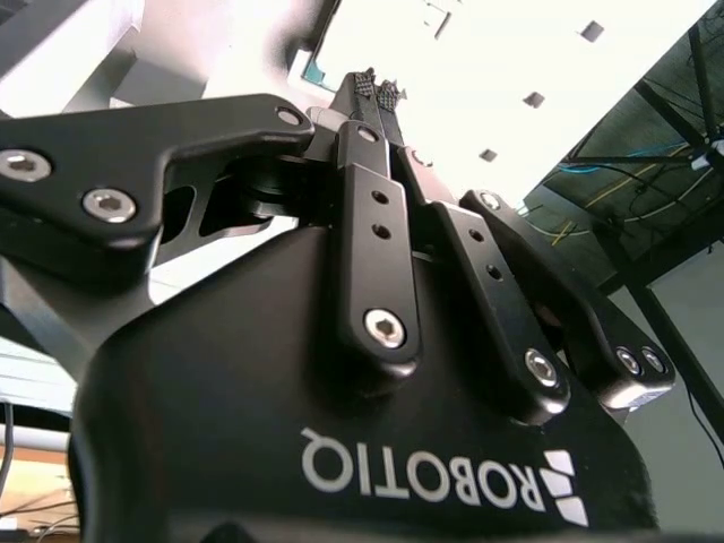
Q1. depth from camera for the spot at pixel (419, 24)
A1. Somewhere near 21 centimeters.

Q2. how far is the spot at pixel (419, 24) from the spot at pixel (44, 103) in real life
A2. Somewhere around 16 centimeters.

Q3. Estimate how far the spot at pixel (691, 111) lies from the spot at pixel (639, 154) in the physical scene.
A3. About 15 centimeters, straight-line.

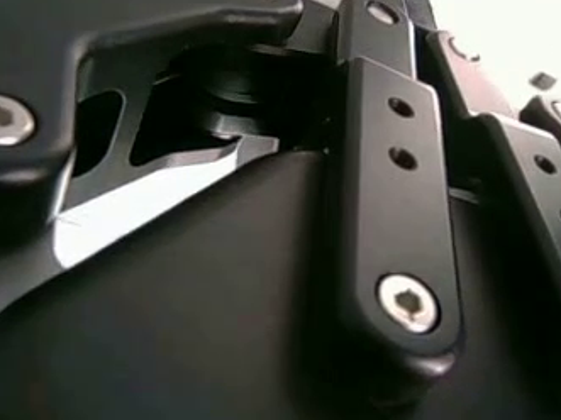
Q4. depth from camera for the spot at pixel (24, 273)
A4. Somewhere near 8 centimeters.

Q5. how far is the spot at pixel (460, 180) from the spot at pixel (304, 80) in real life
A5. Somewhere around 3 centimeters.

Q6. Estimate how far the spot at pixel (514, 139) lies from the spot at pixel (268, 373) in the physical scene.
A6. About 6 centimeters, straight-line.

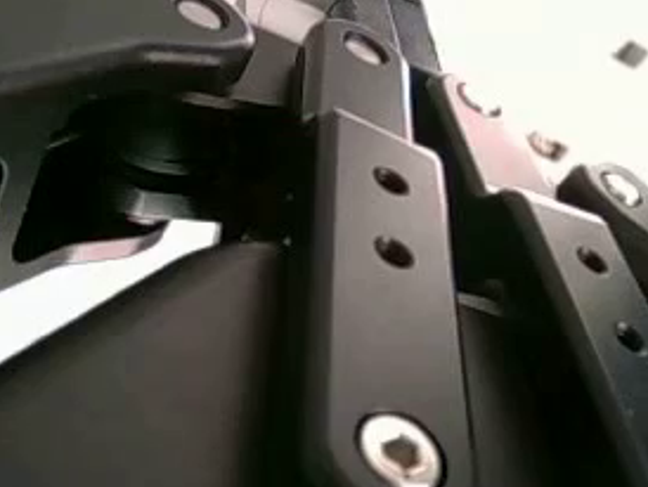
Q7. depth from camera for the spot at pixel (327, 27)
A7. Somewhere near 13 centimeters.

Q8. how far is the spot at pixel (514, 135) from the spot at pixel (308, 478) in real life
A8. Somewhere around 8 centimeters.

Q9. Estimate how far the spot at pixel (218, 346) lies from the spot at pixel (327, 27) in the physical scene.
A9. About 6 centimeters, straight-line.

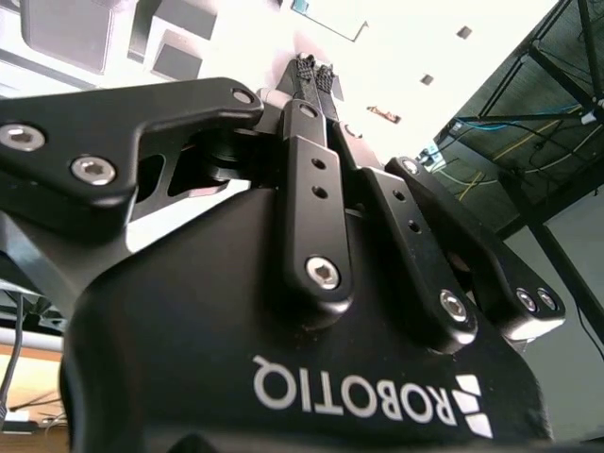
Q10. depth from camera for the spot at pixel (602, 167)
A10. Somewhere near 124 centimeters.

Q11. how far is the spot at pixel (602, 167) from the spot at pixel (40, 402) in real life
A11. Somewhere around 191 centimeters.

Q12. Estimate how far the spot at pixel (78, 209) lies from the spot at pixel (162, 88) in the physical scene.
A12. About 5 centimeters, straight-line.

